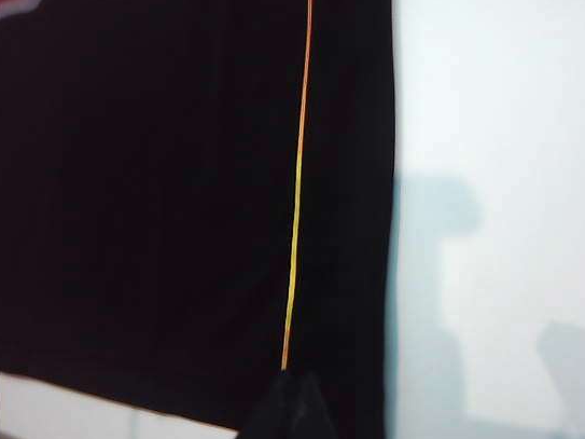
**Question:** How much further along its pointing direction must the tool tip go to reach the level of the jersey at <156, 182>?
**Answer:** 15.7 centimeters

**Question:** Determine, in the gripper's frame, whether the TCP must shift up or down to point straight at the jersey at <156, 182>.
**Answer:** down

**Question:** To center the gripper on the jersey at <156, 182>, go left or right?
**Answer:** left

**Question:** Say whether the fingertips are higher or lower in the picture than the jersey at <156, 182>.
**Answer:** lower

